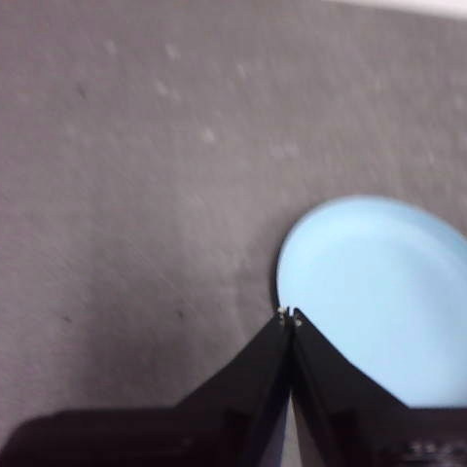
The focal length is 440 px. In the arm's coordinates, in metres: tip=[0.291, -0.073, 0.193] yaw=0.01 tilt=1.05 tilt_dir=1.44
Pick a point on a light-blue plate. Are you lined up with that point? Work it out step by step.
Light-blue plate: at (396, 303)
Spot straight below the gripper: (220, 460)
Offset right in the picture ≈ 0.133 m
Offset up in the picture ≈ 0.122 m
Picture right, in the arm's axes = (cos(yaw), sin(yaw)) = (cos(0.01), sin(0.01)) = (1.000, 0.010)
Picture up, in the arm's axes = (-sin(yaw), cos(yaw)) = (-0.010, 1.000)
Move = offset right × picture right + offset up × picture up = 0.133 × (1.000, 0.010) + 0.122 × (-0.010, 1.000) = (0.132, 0.123) m
Target = tip + move = (0.291, -0.073) + (0.132, 0.123) = (0.423, 0.050) m
Distance to move = √(0.132² + 0.123²) = 0.180 m
Lined up (within 0.02 m)? 0.180 ≥ 0.02, so no
